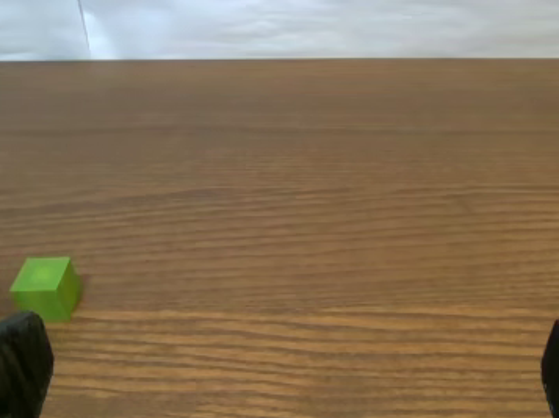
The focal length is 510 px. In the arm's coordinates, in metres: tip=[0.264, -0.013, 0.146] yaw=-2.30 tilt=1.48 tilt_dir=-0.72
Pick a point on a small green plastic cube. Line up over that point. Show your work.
Small green plastic cube: at (47, 284)
Spot straight below the gripper: below the picture
Error right in the picture ≈ -0.144 m
Error up in the picture ≈ 0.141 m
Picture right, in the arm's axes = (cos(yaw), sin(yaw)) = (cos(-2.30), sin(-2.30)) = (-0.666, -0.746)
Picture up, in the arm's axes = (-sin(yaw), cos(yaw)) = (0.746, -0.666)
Move = error right × picture right + error up × picture up = -0.144 × (-0.666, -0.746) + 0.141 × (0.746, -0.666) = (0.201, 0.014) m
Goal = tip + move = (0.264, -0.013) + (0.201, 0.014) = (0.465, 0.001) m
Length of the move = √(0.201² + 0.014²) = 0.201 m
Lined up before moving (within 0.02 m)? 0.201 ≥ 0.02, so no
